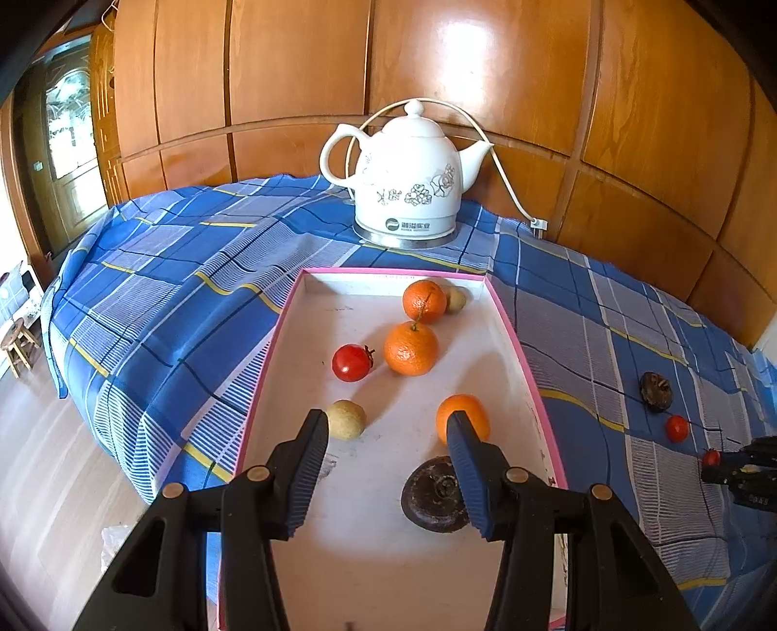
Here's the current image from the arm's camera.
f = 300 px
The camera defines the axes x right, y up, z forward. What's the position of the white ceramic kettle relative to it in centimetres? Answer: (2.6, 17.7, 32.5)
